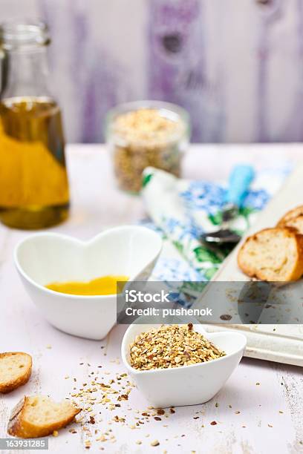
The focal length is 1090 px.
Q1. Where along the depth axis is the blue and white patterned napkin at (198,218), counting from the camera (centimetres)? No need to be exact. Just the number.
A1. 105

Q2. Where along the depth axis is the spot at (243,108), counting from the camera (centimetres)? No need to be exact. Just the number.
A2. 136

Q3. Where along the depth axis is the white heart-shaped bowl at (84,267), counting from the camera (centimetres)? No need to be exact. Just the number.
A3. 91

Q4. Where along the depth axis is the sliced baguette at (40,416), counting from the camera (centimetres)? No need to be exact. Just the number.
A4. 75

